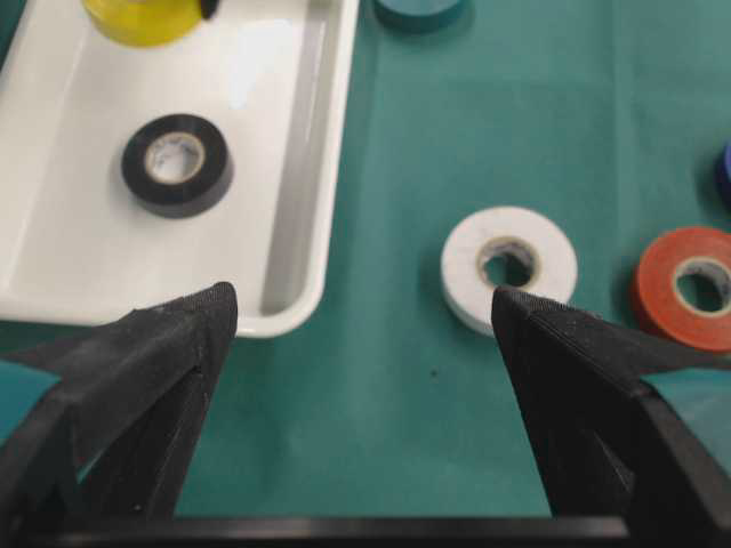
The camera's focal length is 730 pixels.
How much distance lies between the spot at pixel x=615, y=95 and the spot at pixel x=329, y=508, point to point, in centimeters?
~32.5 centimeters

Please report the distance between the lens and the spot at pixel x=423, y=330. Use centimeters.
The depth is 42.9 centimeters.

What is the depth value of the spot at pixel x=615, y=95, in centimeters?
Close to 48.8 centimeters.

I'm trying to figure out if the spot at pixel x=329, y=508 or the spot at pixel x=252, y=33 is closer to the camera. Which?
The spot at pixel x=329, y=508, I think.

